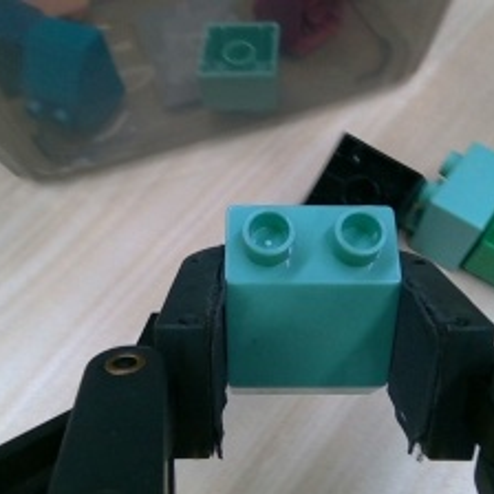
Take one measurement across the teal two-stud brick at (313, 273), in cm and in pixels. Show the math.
True size ≈ 3.8 cm
Opposite edges: (313, 206), (313, 391)
Size in pixels = 391 - 206 = 185 px
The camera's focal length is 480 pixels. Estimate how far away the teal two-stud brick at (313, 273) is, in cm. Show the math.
Distance from the camera = focal length * true size / size in pixels = 480 * 3.8 / 185 = 9.9 cm
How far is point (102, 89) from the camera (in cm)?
16.7
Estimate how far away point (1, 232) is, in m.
0.196
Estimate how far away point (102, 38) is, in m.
0.149
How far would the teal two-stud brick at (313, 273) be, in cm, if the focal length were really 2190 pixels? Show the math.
Distance from the camera = focal length * true size / size in pixels = 2190 * 3.8 / 185 = 45.0 cm
